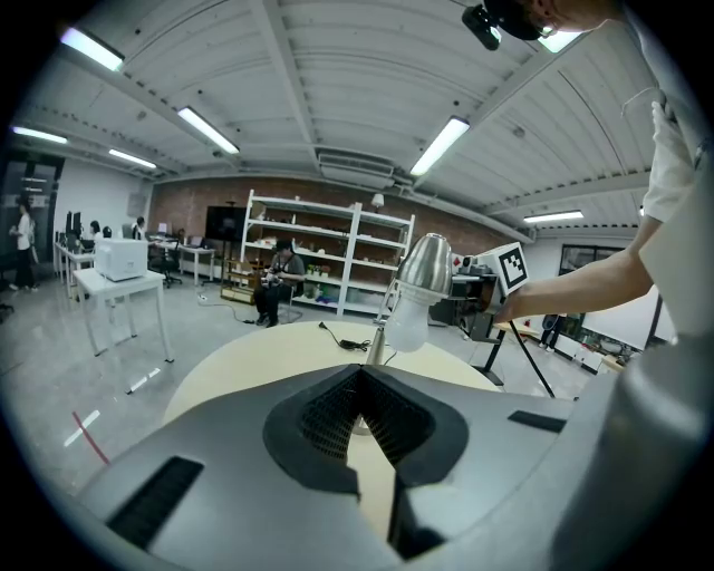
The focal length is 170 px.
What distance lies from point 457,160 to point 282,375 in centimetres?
318.8

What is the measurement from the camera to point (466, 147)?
1677 millimetres

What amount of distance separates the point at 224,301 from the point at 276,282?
1.330 m

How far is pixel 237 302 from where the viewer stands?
2.454 meters

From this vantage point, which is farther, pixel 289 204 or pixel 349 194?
pixel 349 194

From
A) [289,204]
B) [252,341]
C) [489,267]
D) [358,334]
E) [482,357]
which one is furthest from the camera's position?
[289,204]

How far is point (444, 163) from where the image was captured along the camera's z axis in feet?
7.260

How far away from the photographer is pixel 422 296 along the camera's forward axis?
0.533 feet

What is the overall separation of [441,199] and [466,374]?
13.234 feet

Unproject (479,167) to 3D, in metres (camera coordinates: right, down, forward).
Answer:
(1.871, -1.838, 2.005)

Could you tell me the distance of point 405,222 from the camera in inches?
109.97

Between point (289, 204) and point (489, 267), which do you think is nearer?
point (489, 267)

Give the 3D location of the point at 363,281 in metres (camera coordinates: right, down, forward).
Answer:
(0.067, -0.061, 3.496)

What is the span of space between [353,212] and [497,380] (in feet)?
10.361

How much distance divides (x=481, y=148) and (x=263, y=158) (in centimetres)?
382.2

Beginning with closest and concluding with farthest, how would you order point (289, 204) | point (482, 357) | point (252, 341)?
1. point (252, 341)
2. point (482, 357)
3. point (289, 204)

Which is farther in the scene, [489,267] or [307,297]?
[307,297]

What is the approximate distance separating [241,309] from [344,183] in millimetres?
2955

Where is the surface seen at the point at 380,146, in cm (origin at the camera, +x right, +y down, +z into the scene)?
(32.3, -212.2, 215.7)

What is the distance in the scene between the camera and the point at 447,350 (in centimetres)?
227.5

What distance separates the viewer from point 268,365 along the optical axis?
44.7 centimetres

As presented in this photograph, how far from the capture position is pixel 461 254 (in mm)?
3559

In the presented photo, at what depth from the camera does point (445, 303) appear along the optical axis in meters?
0.273
